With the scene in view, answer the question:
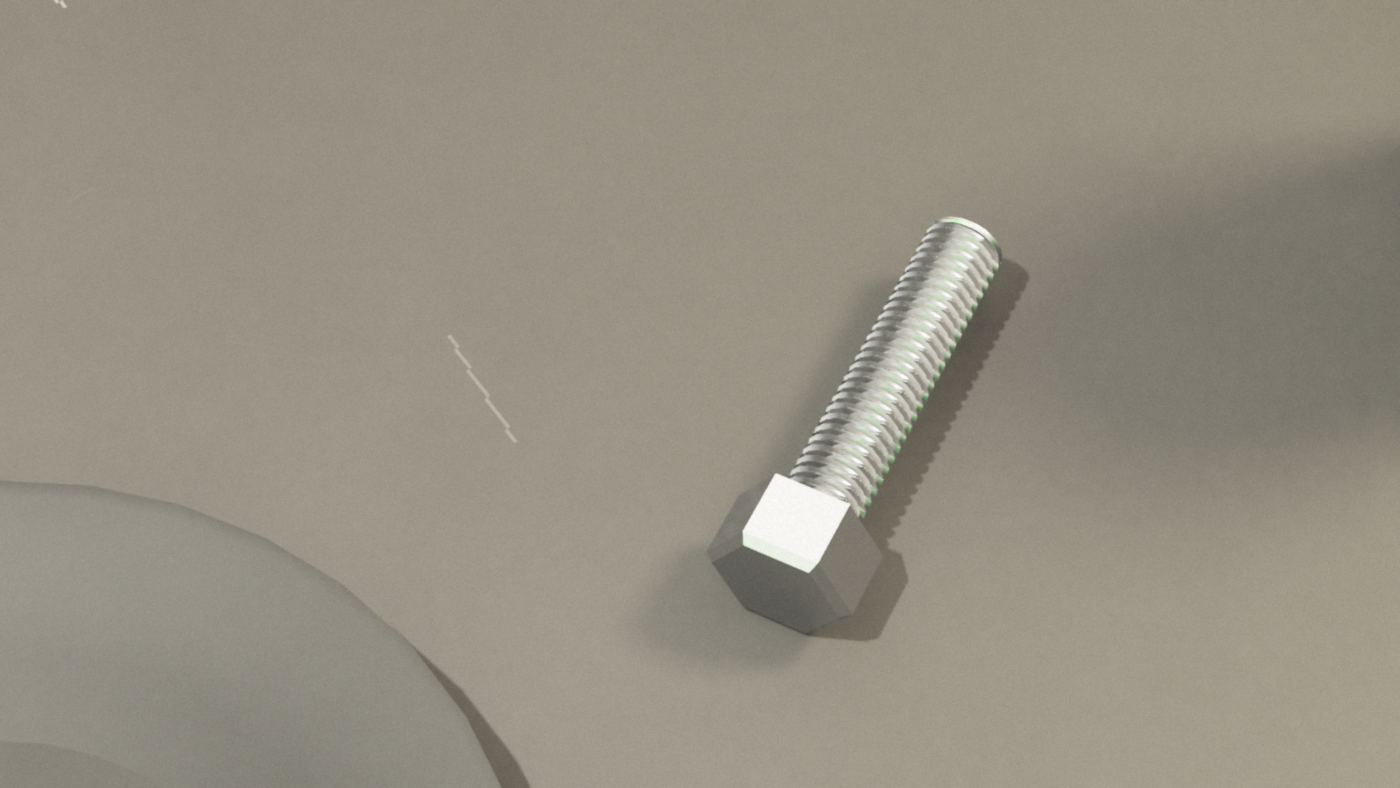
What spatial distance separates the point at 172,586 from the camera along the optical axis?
1.596 feet

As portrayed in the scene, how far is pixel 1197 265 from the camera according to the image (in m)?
0.546

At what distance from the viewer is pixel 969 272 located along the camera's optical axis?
522 millimetres

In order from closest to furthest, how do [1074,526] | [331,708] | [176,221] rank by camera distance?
[331,708] < [1074,526] < [176,221]

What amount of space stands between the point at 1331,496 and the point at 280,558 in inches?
7.65

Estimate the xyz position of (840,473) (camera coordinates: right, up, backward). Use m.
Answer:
(0.025, -0.014, -0.497)

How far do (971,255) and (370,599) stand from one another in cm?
13.0

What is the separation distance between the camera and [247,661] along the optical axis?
48.1 cm

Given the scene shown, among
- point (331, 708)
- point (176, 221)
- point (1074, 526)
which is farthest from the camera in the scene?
point (176, 221)

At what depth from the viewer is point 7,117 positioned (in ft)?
1.863

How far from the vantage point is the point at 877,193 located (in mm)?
556

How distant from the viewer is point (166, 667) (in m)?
0.484

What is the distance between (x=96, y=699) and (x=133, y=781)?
1.6 cm

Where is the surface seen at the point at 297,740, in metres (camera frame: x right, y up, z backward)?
(-0.069, -0.060, -0.475)

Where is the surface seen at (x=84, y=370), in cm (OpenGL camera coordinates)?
(-11.9, 0.5, -53.3)

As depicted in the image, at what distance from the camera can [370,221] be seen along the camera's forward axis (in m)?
0.553

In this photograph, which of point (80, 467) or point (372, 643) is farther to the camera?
point (80, 467)

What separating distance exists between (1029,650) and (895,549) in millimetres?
31

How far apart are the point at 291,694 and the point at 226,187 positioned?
0.126 metres

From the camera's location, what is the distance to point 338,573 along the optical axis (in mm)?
508

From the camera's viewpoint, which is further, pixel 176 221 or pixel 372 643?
pixel 176 221

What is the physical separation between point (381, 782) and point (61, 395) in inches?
4.46
